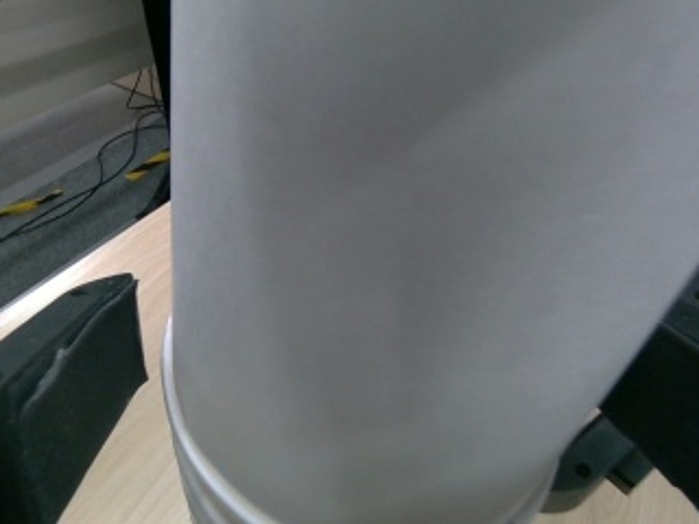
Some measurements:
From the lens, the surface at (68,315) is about 73 mm away.
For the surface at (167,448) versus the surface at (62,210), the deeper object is the surface at (62,210).
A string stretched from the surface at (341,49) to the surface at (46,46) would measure 1697 mm.
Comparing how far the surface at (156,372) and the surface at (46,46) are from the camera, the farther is the surface at (46,46).
